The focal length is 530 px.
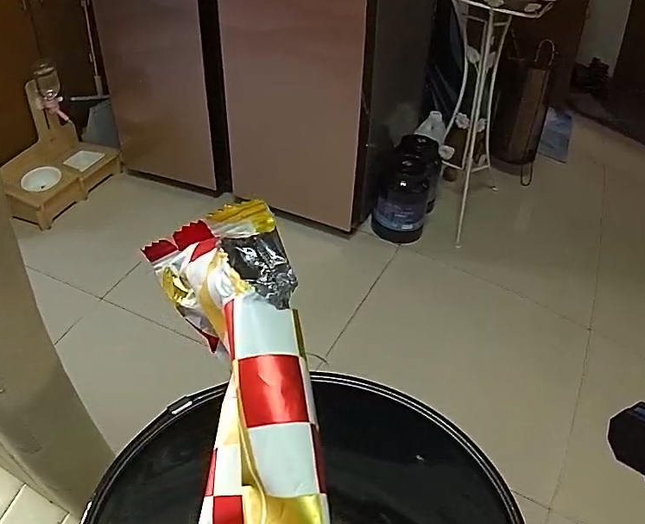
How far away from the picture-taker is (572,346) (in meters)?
1.27

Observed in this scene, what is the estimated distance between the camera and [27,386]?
0.848ft

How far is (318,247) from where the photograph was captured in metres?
1.47

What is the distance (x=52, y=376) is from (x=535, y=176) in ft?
6.49

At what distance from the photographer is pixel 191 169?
160.3 cm

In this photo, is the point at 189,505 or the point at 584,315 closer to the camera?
the point at 189,505

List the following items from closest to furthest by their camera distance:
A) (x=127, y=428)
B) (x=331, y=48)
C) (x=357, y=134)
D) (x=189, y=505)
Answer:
(x=189, y=505), (x=127, y=428), (x=331, y=48), (x=357, y=134)

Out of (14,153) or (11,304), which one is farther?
(14,153)

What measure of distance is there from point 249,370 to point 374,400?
0.650ft

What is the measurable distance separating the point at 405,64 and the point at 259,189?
56.2 centimetres

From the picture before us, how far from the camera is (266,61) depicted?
1264 millimetres

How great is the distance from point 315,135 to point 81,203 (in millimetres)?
811

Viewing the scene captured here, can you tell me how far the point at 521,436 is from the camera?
1049 millimetres

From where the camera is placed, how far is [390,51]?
1.30m

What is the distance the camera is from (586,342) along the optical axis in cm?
128.7

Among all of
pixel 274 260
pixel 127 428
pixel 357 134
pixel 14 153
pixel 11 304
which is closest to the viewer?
pixel 274 260

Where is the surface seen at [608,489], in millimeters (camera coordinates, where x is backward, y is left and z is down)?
(-965, -646, 440)

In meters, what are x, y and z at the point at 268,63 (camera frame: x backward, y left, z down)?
(-1.262, 0.115, -0.503)

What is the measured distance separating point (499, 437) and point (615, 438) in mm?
978

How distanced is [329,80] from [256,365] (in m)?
1.23

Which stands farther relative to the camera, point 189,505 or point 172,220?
point 172,220

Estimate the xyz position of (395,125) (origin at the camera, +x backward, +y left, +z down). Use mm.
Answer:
(-1516, -218, -405)

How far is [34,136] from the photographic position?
5.319ft
